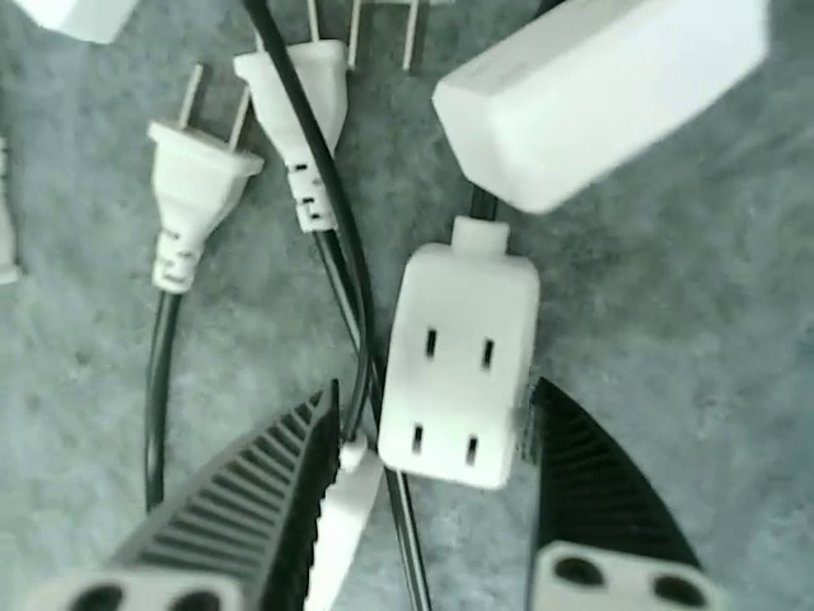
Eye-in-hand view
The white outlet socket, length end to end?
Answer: 2.3 inches
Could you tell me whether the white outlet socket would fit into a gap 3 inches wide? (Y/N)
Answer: Y
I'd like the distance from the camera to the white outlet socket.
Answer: 4.7 inches
